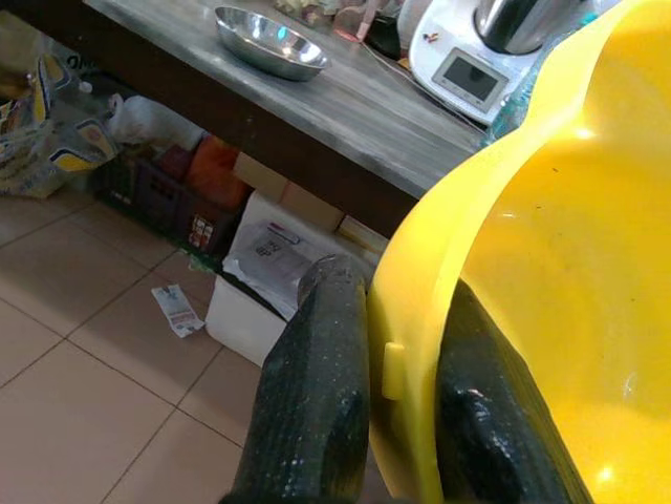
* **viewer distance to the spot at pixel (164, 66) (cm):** 48.1
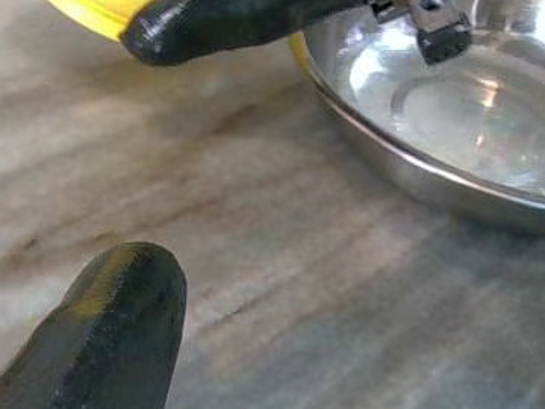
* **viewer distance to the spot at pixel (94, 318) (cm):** 7.5
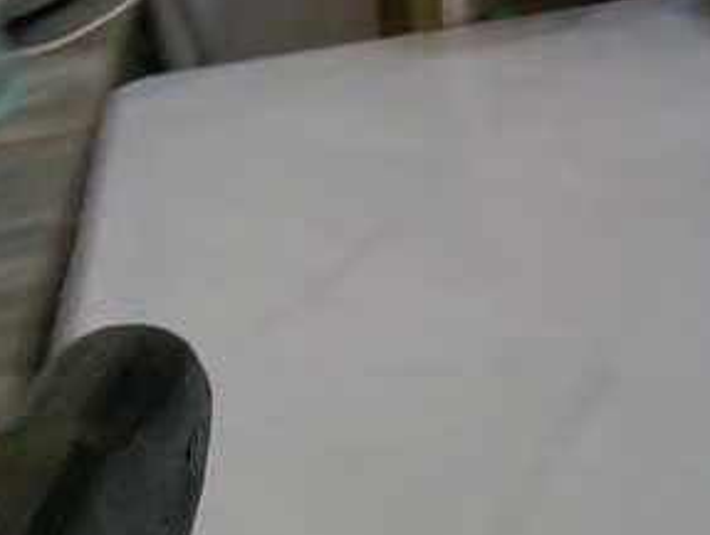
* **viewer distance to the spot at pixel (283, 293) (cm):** 35.6
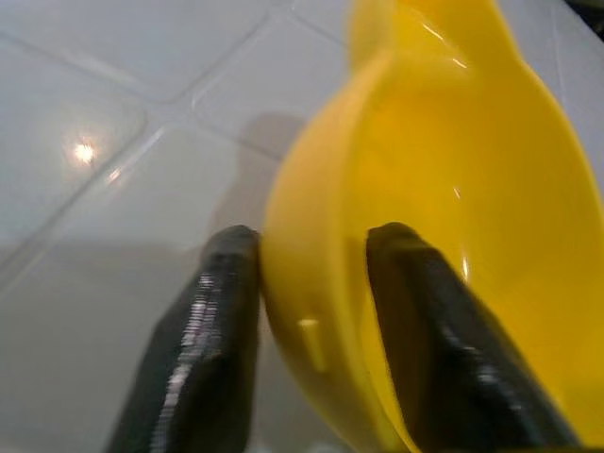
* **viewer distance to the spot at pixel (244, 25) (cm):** 17.3
